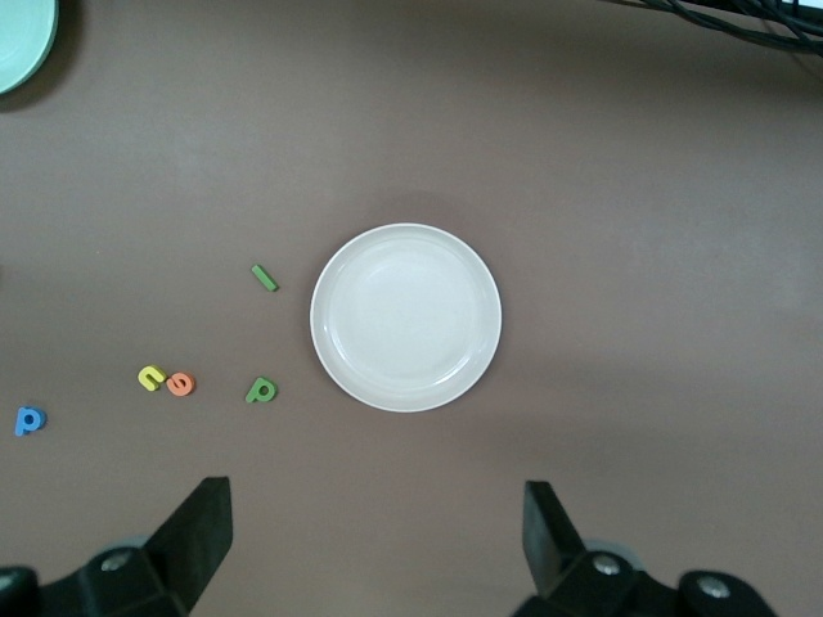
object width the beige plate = 19.9 centimetres
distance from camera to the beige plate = 53.8 centimetres
